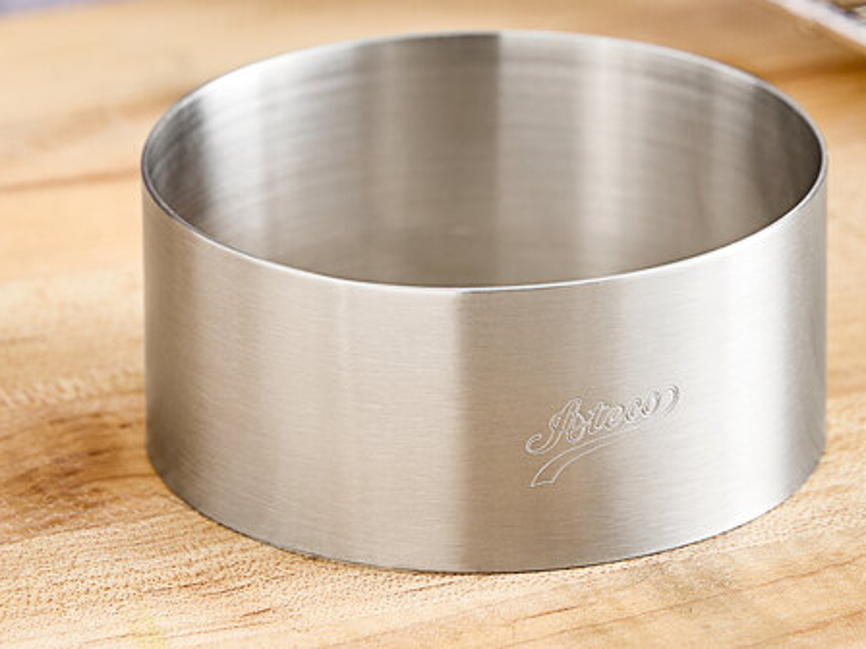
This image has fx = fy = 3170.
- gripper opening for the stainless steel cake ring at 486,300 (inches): 3.9
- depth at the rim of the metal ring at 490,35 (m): 0.518
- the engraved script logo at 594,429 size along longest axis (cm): 2.3
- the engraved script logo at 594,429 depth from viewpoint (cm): 44.8
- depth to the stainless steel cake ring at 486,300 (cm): 43.6
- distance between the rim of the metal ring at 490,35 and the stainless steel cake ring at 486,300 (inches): 3.6
